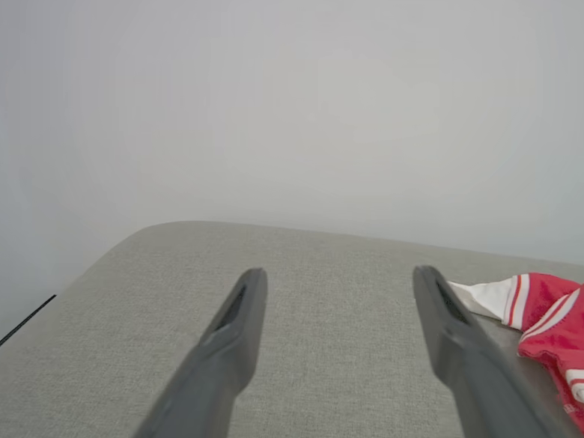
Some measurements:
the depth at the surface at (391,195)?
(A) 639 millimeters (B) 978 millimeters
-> (A) 639 millimeters
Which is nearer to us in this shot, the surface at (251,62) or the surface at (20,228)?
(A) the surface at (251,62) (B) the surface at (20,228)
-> (A) the surface at (251,62)
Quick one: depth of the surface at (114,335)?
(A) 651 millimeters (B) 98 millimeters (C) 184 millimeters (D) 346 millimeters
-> (D) 346 millimeters
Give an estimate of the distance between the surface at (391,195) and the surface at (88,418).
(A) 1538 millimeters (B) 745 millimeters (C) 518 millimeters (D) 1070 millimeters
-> (C) 518 millimeters
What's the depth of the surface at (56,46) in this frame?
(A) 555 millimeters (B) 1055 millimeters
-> (A) 555 millimeters
